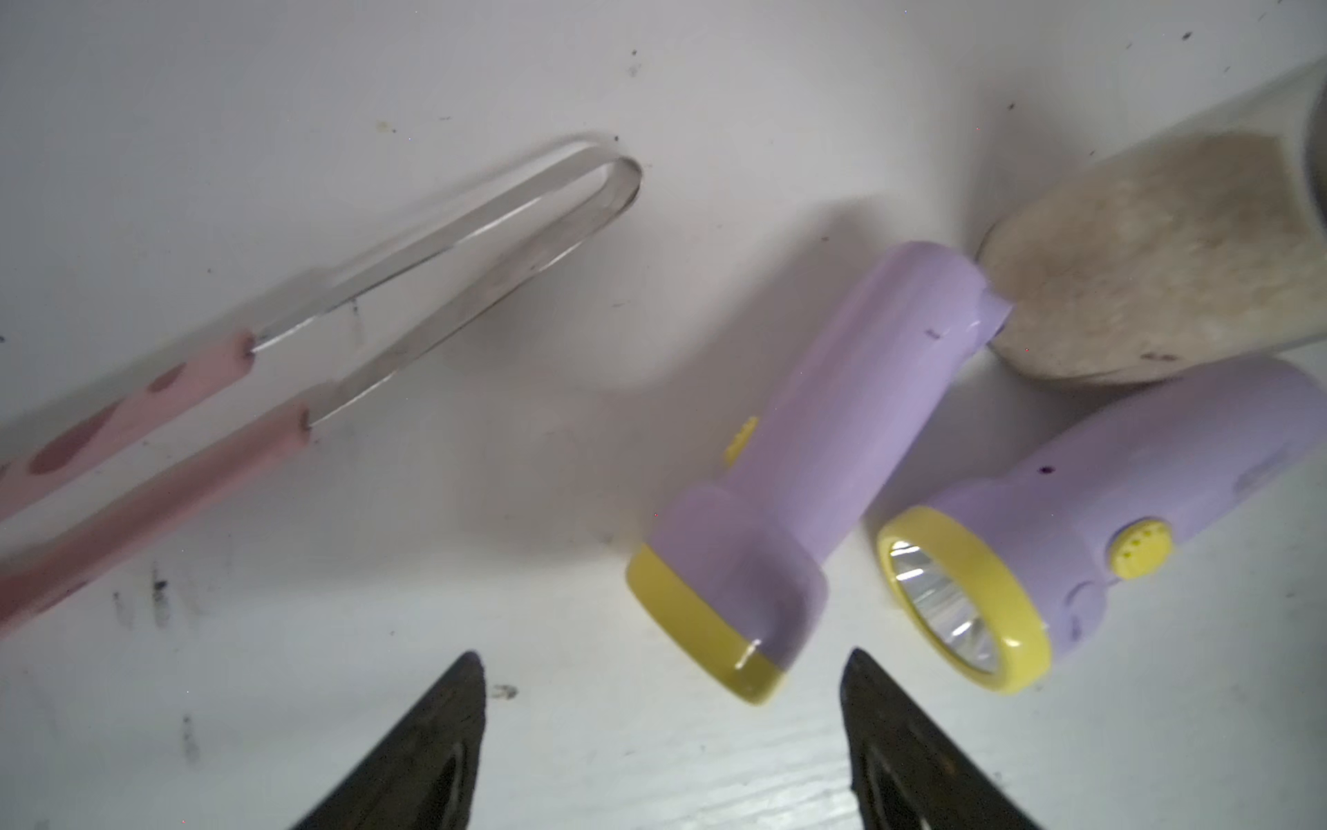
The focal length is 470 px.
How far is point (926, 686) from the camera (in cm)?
14.7
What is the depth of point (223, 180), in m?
0.14
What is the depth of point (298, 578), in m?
0.13
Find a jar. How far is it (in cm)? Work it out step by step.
Position in the image: (1149, 264)
Edge pixels: (1144, 140), (1197, 364)
Apparent size = √((1197 - 1144)² + (364 - 140)²) = 230 px
Actual size ≈ 5.4 cm
Distance = focal length · actual size / apparent size = 470 · 5.4 / 230 = 11.0 cm
